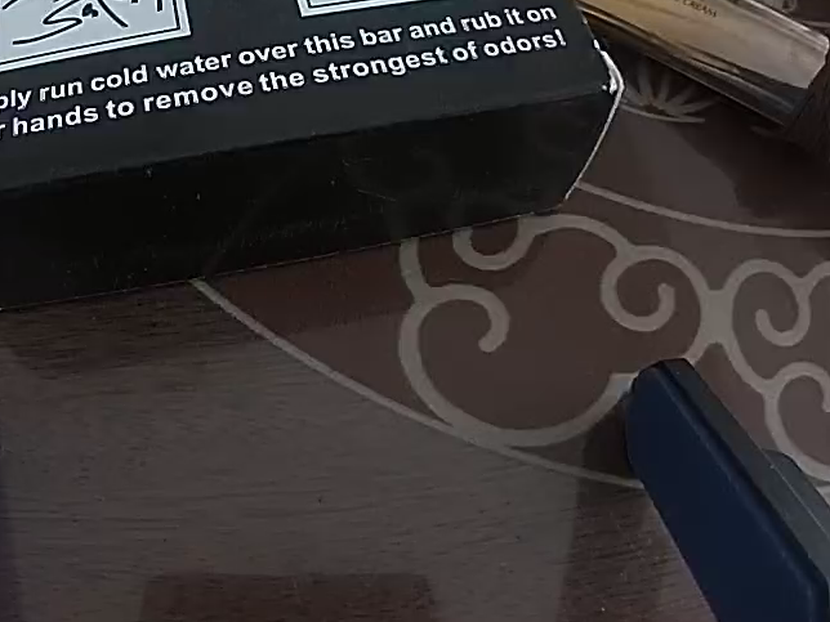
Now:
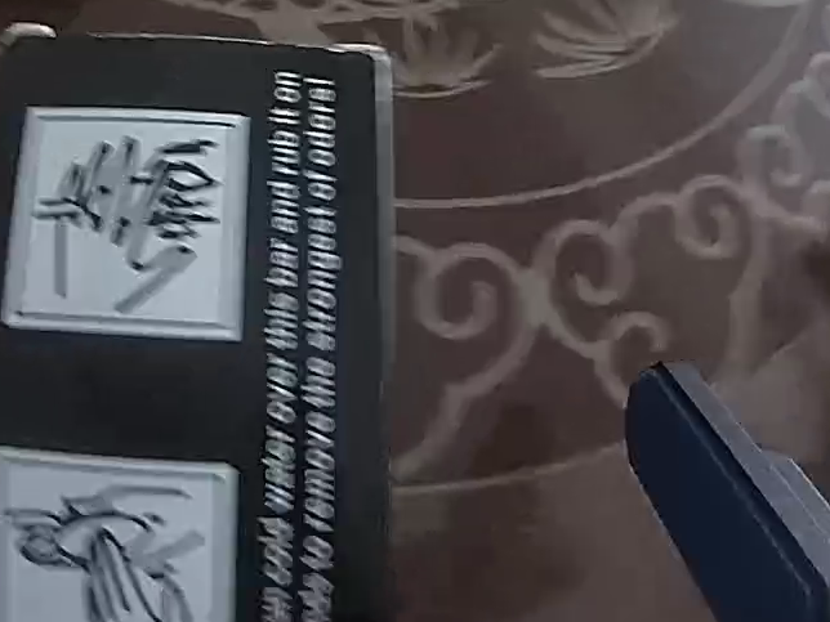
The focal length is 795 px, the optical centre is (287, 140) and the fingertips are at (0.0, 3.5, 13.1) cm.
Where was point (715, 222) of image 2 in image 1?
out of view
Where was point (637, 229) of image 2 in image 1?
[821, 286]
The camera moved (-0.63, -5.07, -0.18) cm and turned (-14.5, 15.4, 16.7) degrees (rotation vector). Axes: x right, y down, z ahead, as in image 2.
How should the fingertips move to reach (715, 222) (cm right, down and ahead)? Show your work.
Same point in image 1: out of view, so can't triangulate
Depth by eye ≈ 15.5 cm
Right of the camera ≈ 9.3 cm
Down from the camera ≈ 1.8 cm
Offset = (right, down, depth) - fingertips = (9.3, 1.8, 15.5) - (0.0, 3.5, 13.1) = (9.3, -1.7, 2.4) cm
Between the fingers? no
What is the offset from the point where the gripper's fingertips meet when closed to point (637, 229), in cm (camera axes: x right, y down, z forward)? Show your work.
Same point in image 1: (821, 286)
Lens distortion: large, but it mostly cancels out here
Corrected for the turn = (821, 286) rotated by (14.5, -15.4, -16.7) degrees = (546, -33)
Shift in y = -33 - 229 = -262 px
Pixels from centre = -33 - 140 = -173 px
Depth = (focal length × move down - pixels from centre × move ahead) / shift = (795 × (-5.07) - (-173) × (-0.18)) / (-262) = (-4030.65 - 31.14) / (-262) = -4061.79 / (-262) = 15.5 cm
Right of the camera ≈ 7.3 cm
Down from the camera ≈ 1.9 cm
Offset = (right, down, depth) - fingertips = (7.3, 1.9, 15.5) - (0.0, 3.5, 13.1) = (7.3, -1.6, 2.4) cm
Between the fingers? no
